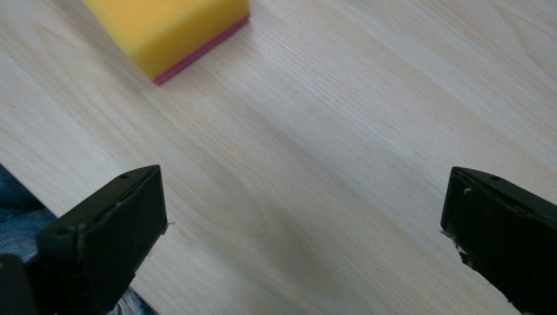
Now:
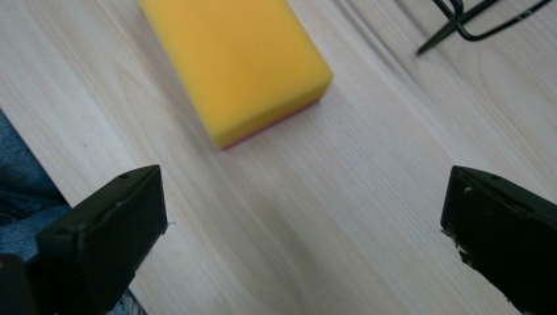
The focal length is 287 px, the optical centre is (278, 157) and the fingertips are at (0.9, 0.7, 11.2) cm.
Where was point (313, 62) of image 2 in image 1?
out of view
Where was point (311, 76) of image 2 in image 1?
out of view
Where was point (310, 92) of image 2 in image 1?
[228, 2]
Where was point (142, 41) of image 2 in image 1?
out of view
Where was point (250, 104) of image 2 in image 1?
[163, 17]
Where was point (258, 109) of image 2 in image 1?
[173, 21]
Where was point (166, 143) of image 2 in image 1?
[99, 91]
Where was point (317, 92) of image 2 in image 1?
[237, 3]
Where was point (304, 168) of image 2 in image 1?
[255, 95]
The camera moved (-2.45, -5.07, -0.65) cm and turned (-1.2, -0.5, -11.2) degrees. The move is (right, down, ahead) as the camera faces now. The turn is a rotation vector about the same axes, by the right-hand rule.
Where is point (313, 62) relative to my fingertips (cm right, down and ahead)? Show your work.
Match in image 1: out of view, so can't triangulate
Depth by eye ~ 14.2 cm
Right of the camera = (x - centre x) * depth / focal length = (313 - 278) * 14.2 / 287 = 1.7 cm
Down from the camera = (y - centre y) * depth / focal length = (62 - 157) * 14.2 / 287 = -4.7 cm
From the fingertips = (right, down, depth) - fingertips = (1.7, -4.7, 14.2) - (0.9, 0.7, 11.2) = (0.8, -5.4, 3.0) cm
Would the fingertips close on that exact spot? no
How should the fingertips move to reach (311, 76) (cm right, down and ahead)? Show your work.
Match in image 1: out of view, so can't triangulate
Depth by eye ~ 14.1 cm
Right of the camera = (x - centre x) * depth / focal length = (311 - 278) * 14.1 / 287 = 1.6 cm
Down from the camera = (y - centre y) * depth / focal length = (76 - 157) * 14.1 / 287 = -4.0 cm
From the fingertips = (right, down, depth) - fingertips = (1.6, -4.0, 14.1) - (0.9, 0.7, 11.2) = (0.7, -4.7, 2.9) cm
Would the fingertips close on that exact spot? no
